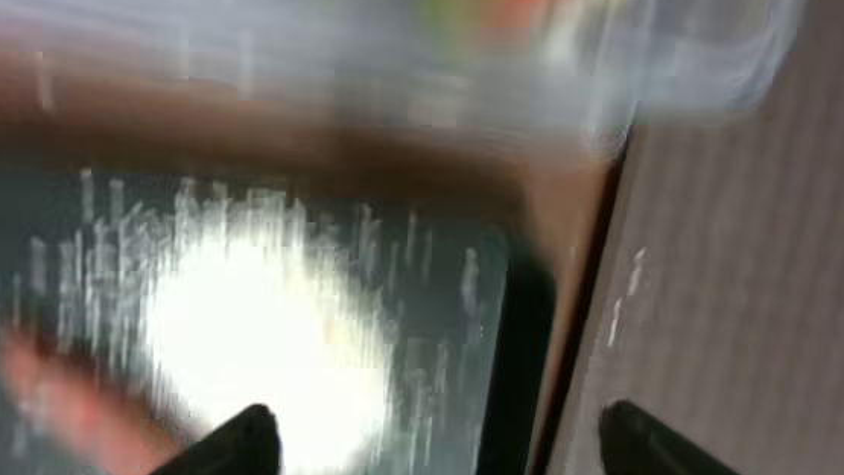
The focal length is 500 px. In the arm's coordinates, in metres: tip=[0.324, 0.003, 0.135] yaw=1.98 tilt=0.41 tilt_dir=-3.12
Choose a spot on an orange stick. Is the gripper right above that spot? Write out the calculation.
Orange stick: at (76, 413)
Where the gripper would land: (385, 301)
Offset right in the picture ≈ -0.132 m
Offset up in the picture ≈ -0.046 m
Picture right, in the arm's axes = (cos(yaw), sin(yaw)) = (cos(1.98), sin(1.98)) = (-0.398, 0.917)
Picture up, in the arm's axes = (-sin(yaw), cos(yaw)) = (-0.917, -0.398)
Move = offset right · picture right + offset up · picture up = -0.132 · (-0.398, 0.917) + (-0.046) · (-0.917, -0.398) = (0.095, -0.103) m
Goal = tip + move = (0.324, 0.003) + (0.095, -0.103) = (0.419, -0.100) m
Length of the move = √(0.095² + (-0.103)²) = 0.140 m
Lined up (within 0.02 m)? 0.140 ≥ 0.02, so no
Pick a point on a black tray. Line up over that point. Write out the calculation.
Black tray: at (520, 358)
Where the gripper would land: (385, 301)
Offset right in the picture ≈ 0.068 m
Offset up in the picture ≈ -0.031 m
Picture right, in the arm's axes = (cos(yaw), sin(yaw)) = (cos(1.98), sin(1.98)) = (-0.398, 0.917)
Picture up, in the arm's axes = (-sin(yaw), cos(yaw)) = (-0.917, -0.398)
Move = offset right · picture right + offset up · picture up = 0.068 · (-0.398, 0.917) + (-0.031) · (-0.917, -0.398) = (0.001, 0.075) m
Goal = tip + move = (0.324, 0.003) + (0.001, 0.075) = (0.325, 0.078) m
Length of the move = √(0.001² + 0.075²) = 0.075 m
Already lined up (within 0.02 m)? 0.075 ≥ 0.02, so no
